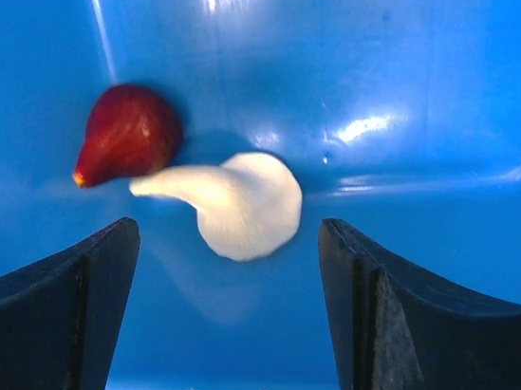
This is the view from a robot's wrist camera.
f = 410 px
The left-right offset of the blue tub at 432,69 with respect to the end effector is 105 mm right.
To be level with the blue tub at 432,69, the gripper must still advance 96 mm.
